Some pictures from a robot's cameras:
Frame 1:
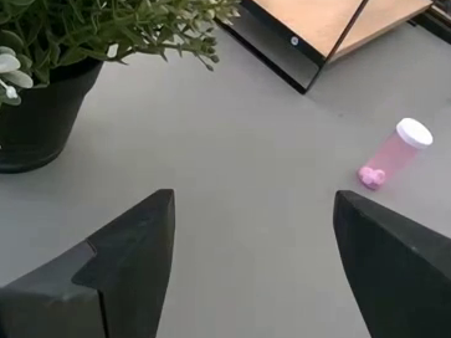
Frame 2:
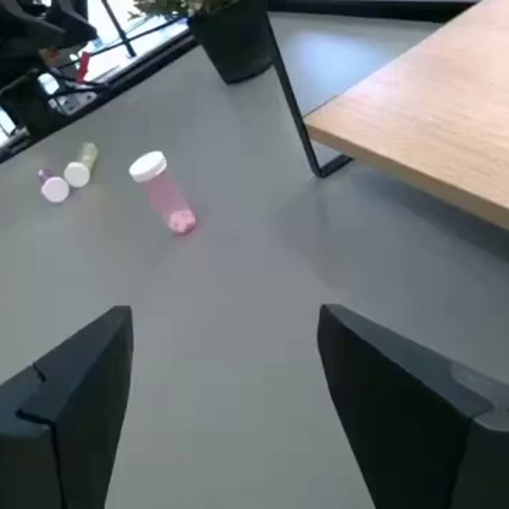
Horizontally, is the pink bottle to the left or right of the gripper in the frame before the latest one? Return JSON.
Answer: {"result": "right"}
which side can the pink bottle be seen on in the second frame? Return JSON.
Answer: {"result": "left"}
